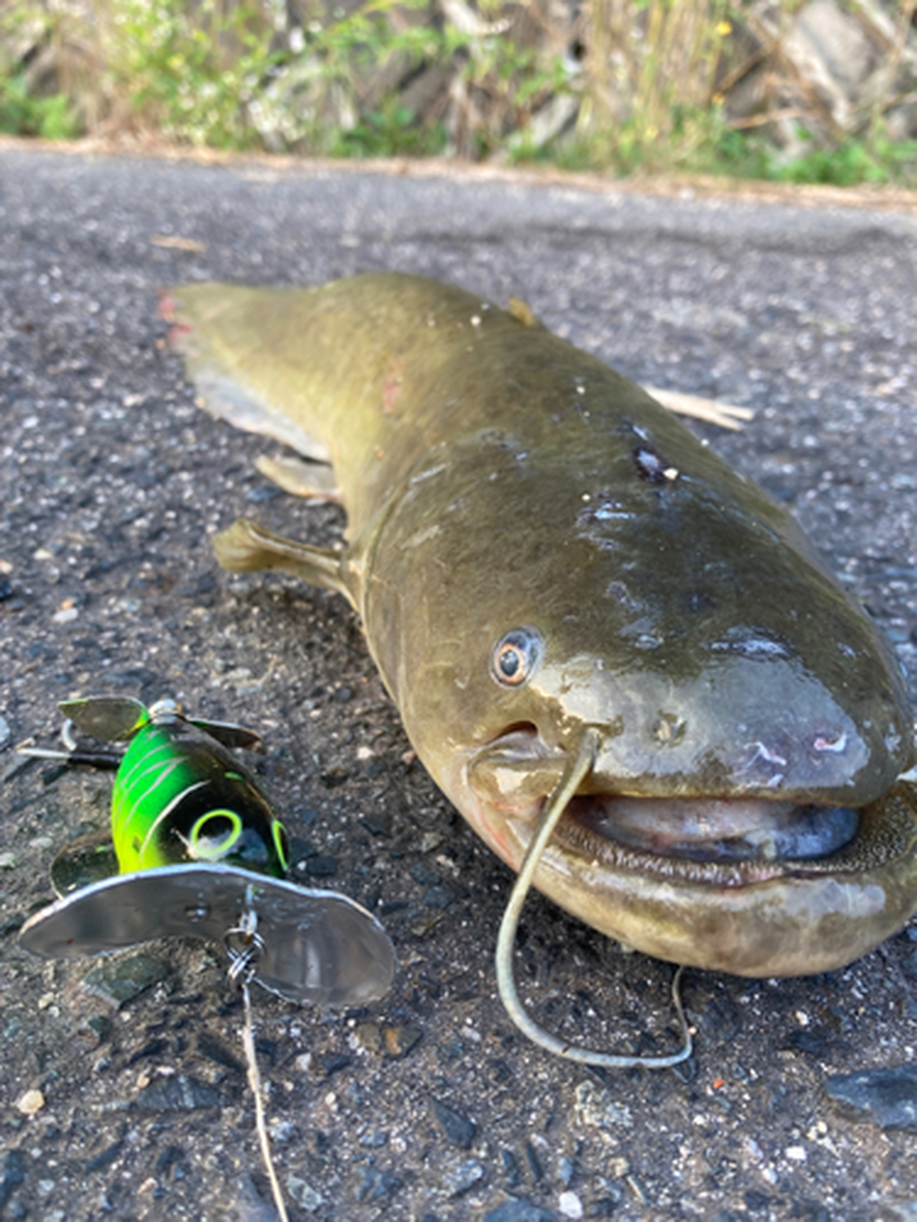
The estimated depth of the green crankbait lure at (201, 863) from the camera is 19.9cm.
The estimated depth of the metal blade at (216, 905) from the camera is 20.5cm.
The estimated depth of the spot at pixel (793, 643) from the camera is 21.9cm.
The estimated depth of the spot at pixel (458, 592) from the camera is 25.1cm.
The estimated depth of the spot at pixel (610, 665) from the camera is 21.7cm.
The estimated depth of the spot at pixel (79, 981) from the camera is 22.9cm.
